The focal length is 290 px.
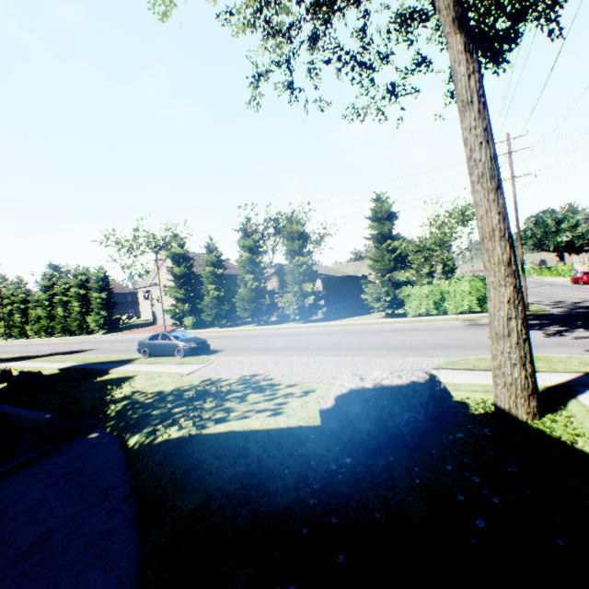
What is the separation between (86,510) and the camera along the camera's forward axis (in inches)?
239

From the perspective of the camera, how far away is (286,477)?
17.1ft

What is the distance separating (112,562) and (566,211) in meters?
81.7

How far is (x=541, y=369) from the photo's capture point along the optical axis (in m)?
8.72

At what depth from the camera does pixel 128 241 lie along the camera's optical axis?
68.7m

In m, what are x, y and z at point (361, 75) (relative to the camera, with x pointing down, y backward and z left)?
(-7.68, -10.35, -2.35)

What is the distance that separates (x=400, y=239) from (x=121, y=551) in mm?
24252

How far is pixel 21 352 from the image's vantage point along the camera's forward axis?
34.0m

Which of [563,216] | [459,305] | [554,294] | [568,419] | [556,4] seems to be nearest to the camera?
[568,419]

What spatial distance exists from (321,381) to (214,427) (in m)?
4.07

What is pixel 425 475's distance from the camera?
190 inches

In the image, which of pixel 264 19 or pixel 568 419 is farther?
pixel 264 19

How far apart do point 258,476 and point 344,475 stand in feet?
5.11

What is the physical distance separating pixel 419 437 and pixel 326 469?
1.97 m

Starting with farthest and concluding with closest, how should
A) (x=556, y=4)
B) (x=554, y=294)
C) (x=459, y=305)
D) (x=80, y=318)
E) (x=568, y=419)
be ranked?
(x=80, y=318) → (x=554, y=294) → (x=459, y=305) → (x=556, y=4) → (x=568, y=419)

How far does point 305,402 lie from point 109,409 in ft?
23.9

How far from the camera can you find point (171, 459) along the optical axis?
6.61 m

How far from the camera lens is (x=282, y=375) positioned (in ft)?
38.2

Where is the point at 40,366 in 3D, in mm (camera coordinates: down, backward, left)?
(5037, -20531, 17676)

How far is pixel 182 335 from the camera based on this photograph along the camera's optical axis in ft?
60.7

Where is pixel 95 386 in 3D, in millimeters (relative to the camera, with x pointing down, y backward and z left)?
(4245, -13516, 9144)

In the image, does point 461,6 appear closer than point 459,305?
Yes

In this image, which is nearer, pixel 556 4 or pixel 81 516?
pixel 81 516
